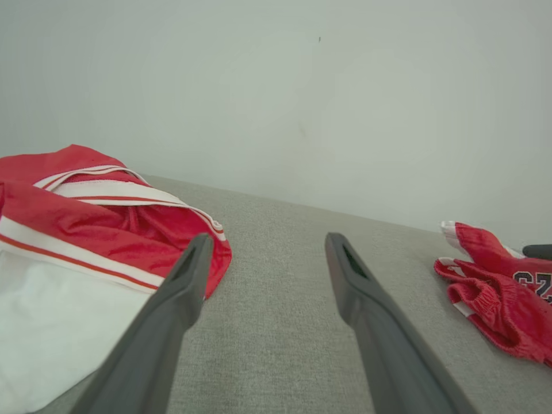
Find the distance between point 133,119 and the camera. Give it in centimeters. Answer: About 54.3cm from the camera.
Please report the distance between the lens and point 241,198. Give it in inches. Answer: Roughly 15.8in from the viewpoint.
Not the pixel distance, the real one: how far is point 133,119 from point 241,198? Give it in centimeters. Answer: roughly 31.4cm
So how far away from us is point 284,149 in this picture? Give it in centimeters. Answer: Its depth is about 60.9cm.
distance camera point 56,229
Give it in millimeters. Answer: Point 56,229 sits about 189mm away.
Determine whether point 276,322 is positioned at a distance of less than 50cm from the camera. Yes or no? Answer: Yes.
